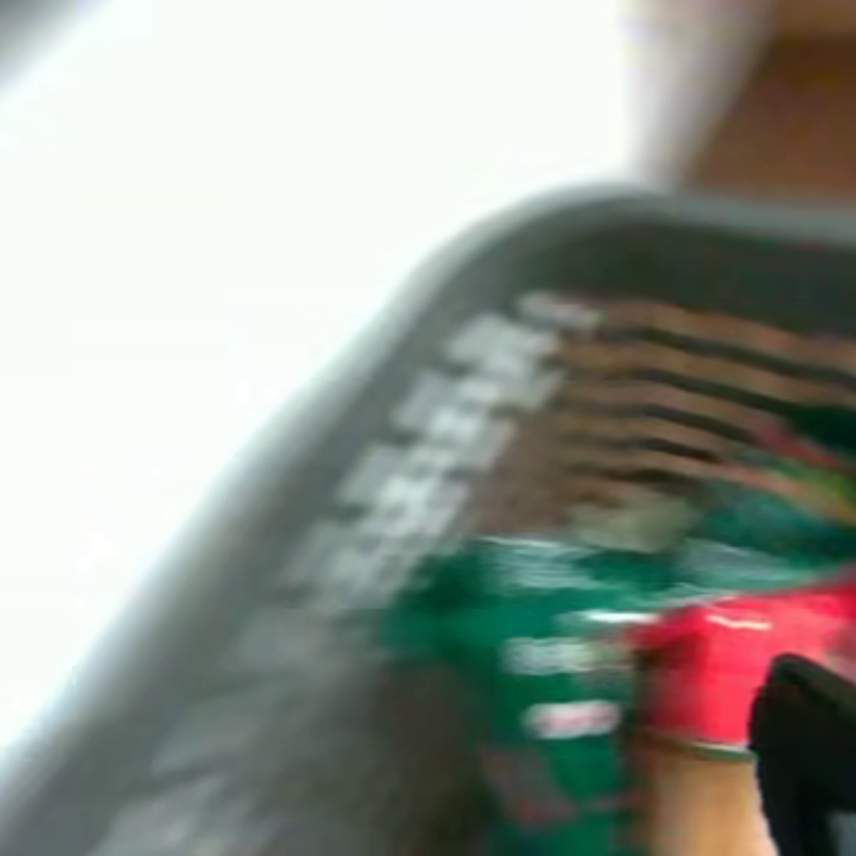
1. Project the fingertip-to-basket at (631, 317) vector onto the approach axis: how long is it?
8.5 inches
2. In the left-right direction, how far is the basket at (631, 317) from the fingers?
Right: 3.8 inches
